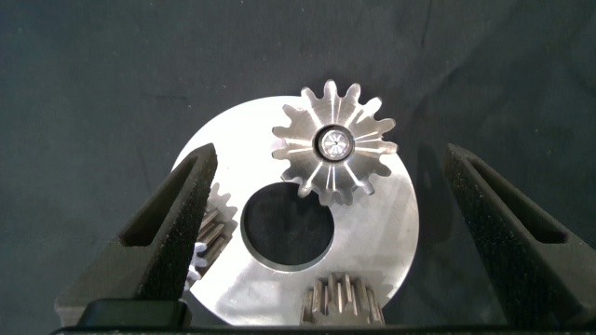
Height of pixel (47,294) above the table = 0.0 inches
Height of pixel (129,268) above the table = 3.8 inches
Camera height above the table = 6.2 inches
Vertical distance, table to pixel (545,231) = 2.9 inches
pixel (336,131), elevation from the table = 1.6 inches
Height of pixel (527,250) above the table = 3.2 inches
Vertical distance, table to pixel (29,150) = 0.0 inches
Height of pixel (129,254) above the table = 3.7 inches
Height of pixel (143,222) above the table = 3.2 inches
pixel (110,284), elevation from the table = 4.0 inches
